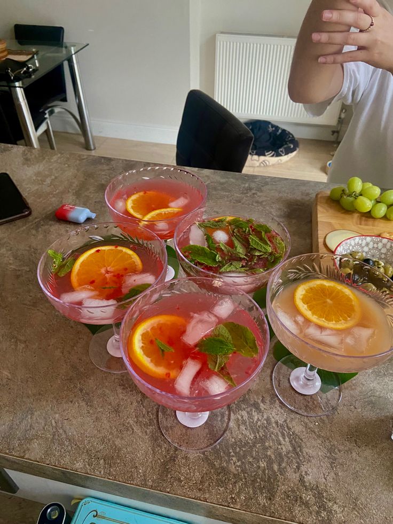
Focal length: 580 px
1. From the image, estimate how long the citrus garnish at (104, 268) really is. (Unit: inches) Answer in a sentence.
Physically, the citrus garnish at (104, 268) is about 2.7 inches in length.
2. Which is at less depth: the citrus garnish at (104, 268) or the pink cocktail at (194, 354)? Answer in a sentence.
When the citrus garnish at (104, 268) and the pink cocktail at (194, 354) are compared by distance to the camera, the closer is the pink cocktail.
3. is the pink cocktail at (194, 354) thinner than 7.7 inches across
Yes.
